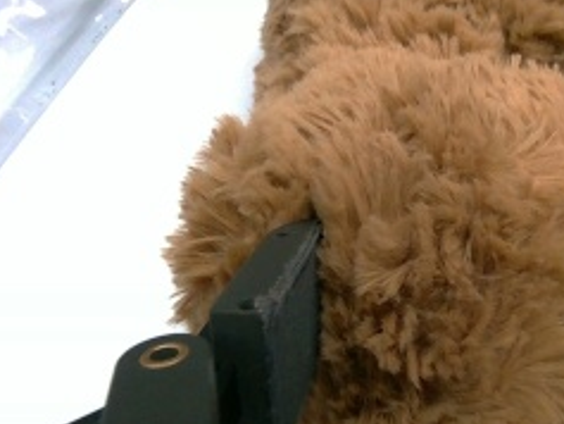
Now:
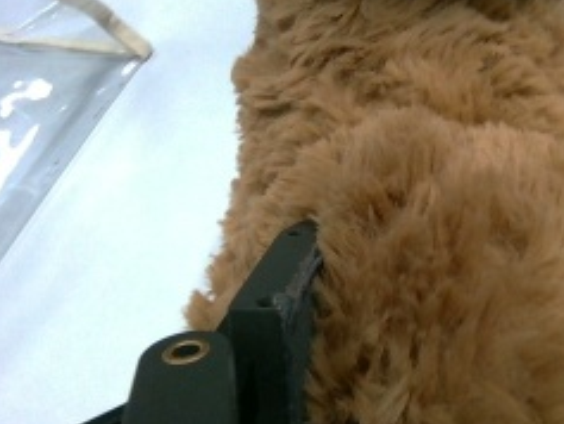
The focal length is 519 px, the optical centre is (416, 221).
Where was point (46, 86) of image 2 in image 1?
[43, 6]
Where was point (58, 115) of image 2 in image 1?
[54, 37]
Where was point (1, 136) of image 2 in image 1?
out of view
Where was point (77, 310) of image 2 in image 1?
[73, 226]
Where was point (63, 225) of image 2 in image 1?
[59, 144]
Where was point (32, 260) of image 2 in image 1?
[28, 176]
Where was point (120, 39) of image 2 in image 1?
out of view
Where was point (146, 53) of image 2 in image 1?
out of view
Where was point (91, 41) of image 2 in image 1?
out of view
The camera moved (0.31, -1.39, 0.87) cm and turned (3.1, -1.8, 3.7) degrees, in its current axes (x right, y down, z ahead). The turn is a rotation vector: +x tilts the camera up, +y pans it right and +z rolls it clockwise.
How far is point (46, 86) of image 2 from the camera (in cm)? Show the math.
In image 1: (43, 6)
Lens distortion: small
With the camera's turn undone = (43, 6) rotated by (-3.1, 1.8, -3.7) degrees = (62, 65)
Disparity in y = 65 − 86 = -21 px
Pixels from centre = 65 − 221 = -156 px
Depth = (focal length × move down − pixels from centre × move ahead) / disparity = (519 × (-1.39) − (-156) × 0.87) / (-21) = (-721.41 − (-135.72)) / (-21) = -585.69 / (-21) = 27.9 cm
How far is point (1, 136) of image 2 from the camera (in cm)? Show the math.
In image 1: out of view, so can't triangulate
Depth by eye ≈ 26.8 cm
